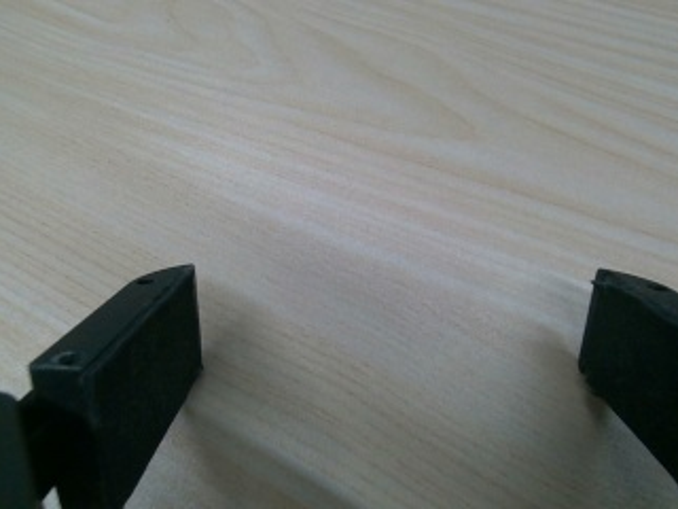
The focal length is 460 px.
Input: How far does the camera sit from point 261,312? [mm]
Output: 106 mm
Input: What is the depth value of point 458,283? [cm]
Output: 11.0 cm
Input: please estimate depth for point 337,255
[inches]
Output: 4.5 in
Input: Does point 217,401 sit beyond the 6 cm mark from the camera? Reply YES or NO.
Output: YES
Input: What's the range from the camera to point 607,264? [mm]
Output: 112 mm
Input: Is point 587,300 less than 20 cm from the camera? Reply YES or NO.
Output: YES
